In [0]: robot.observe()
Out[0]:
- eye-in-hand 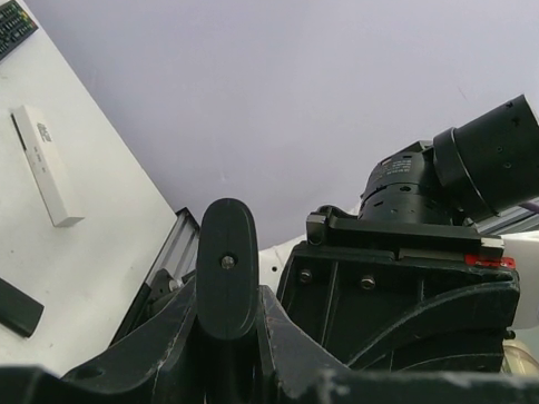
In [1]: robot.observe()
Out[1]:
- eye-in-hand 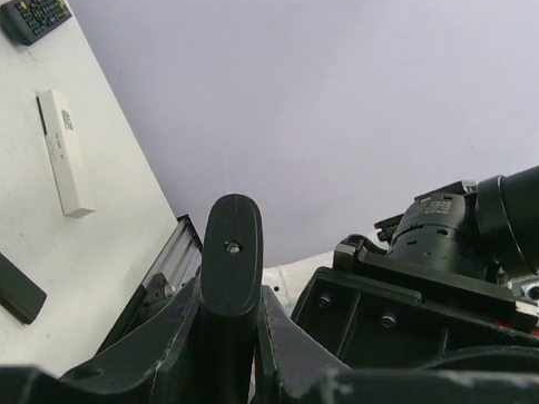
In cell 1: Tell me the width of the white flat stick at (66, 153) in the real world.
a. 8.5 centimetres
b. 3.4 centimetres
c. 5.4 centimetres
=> b.
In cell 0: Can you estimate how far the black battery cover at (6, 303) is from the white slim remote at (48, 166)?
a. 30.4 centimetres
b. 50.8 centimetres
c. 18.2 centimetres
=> c.
